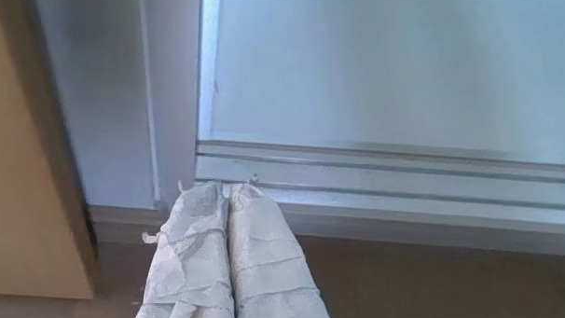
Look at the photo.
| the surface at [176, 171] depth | 0.739 metres |
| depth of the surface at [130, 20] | 0.524 metres |
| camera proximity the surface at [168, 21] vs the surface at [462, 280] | the surface at [168, 21] |
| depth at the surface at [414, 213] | 0.836 metres |
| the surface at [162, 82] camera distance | 0.605 metres |
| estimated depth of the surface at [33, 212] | 0.553 metres |
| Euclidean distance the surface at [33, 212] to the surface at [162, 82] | 0.181 metres |
